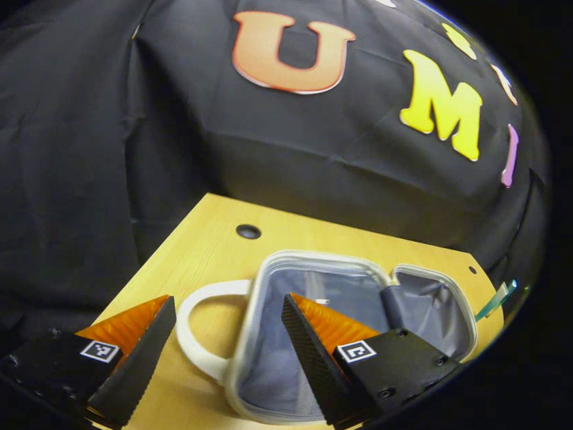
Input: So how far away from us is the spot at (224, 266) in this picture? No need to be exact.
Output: Approximately 29 centimeters.
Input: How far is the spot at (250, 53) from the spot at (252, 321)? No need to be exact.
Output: Approximately 55 centimeters.
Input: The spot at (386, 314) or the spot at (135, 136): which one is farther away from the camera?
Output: The spot at (135, 136).
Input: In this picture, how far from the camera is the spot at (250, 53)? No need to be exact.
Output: Approximately 35 centimeters.
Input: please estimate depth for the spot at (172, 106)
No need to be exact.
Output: Approximately 38 centimeters.
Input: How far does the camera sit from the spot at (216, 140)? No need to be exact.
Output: Approximately 44 centimeters.
